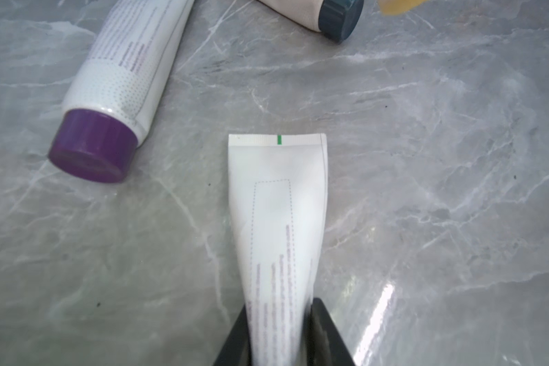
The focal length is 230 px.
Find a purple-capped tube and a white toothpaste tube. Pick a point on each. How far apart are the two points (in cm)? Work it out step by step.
Purple-capped tube: at (122, 77), depth ~ 10.8 cm
White toothpaste tube: at (280, 228), depth ~ 9.5 cm
Gap in the image plane ~ 9.8 cm
Depth gap = 10.8 - 9.5 = 1.3 cm
Total distance = sqrt(gap in the image plane**2 + depth gap**2) = sqrt(9.8**2 + 1.3**2) = 9.9 cm
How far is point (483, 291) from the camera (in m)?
0.110
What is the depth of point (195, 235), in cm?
10.5
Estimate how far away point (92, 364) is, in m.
0.084
